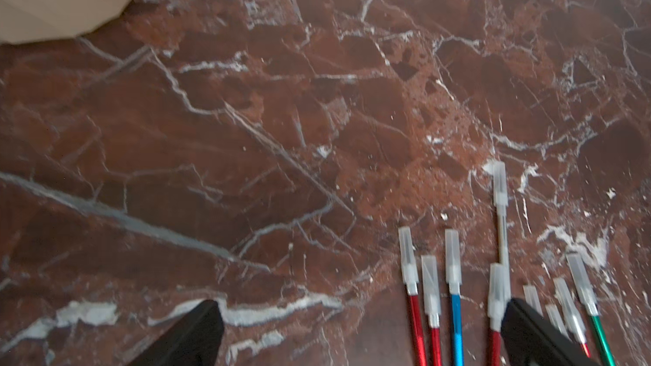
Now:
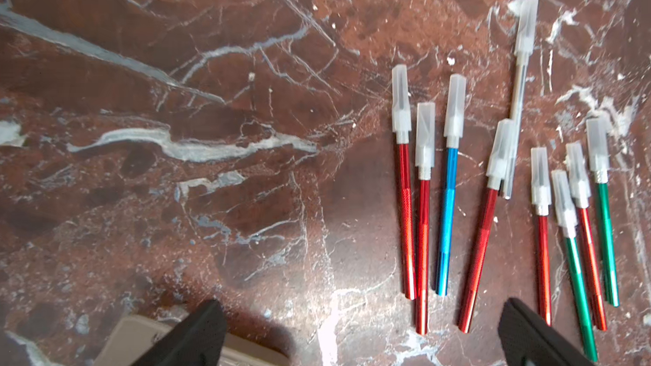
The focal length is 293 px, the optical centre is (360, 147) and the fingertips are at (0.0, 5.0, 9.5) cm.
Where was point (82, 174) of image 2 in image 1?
[155, 345]
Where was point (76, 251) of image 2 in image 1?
out of view
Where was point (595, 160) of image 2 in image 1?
[582, 293]
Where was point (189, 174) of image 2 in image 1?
[239, 337]
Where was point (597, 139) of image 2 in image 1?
[579, 273]
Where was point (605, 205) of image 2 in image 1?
[602, 338]
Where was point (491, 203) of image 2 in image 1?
[496, 345]
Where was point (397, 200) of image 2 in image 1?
[412, 349]
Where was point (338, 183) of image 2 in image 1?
[361, 335]
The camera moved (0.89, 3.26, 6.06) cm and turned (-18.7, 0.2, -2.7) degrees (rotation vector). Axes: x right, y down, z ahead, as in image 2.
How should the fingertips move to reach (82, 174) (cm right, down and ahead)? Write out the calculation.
In image 1: (155, 345)
Lens distortion: small
Without the rotation = (155, 345) rotated by (18.7, -0.2, 2.7) degrees = (176, 220)
Parallax in x = 176 − 82 = 94 px
Pixels from centre = 176 − 360 = -184 px
Depth = (focal length × move right − pixels from centre × move ahead) ÷ parallax = (293 × 0.89 − (-184) × 6.06) ÷ 94 = (260.77 − (-1115.04)) ÷ 94 = 1375.81 ÷ 94 = 14.6 cm
Right of the camera = (x − centre x) × depth ÷ focal length = (82 − 360) × 14.6 ÷ 293 = -13.9 cm
Down from the camera = (y − centre y) × depth ÷ focal length = (174 − 147) × 14.6 ÷ 293 = 1.3 cm
From the fingertips = (right, down, depth) − fingertips = (-13.9, 1.3, 14.6) − (0.0, 5.0, 9.5) = (-13.9, -3.7, 5.1) cm
Between the fingers? no
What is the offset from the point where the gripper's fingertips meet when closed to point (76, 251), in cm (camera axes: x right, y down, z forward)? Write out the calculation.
In image 1: out of view, so can't triangulate
Depth ≈ 14.8 cm
Right of the camera ≈ -14.4 cm
Down from the camera ≈ 4.9 cm
From the fingertips = (right, down, depth) − fingertips = (-14.4, 4.9, 14.8) − (0.0, 5.0, 9.5) = (-14.4, -0.1, 5.3) cm
Between the fingers? no
